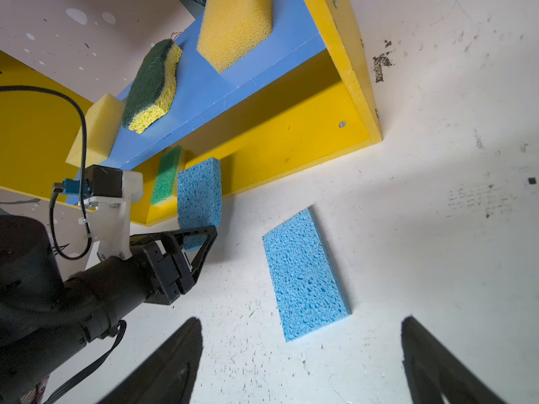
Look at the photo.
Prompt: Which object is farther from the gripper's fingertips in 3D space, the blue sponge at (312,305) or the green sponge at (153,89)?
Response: the green sponge

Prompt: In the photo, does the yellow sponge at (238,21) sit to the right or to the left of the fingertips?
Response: left

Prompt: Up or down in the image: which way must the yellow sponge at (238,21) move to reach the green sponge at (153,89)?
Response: down

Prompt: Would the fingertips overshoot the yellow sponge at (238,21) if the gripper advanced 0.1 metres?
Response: no

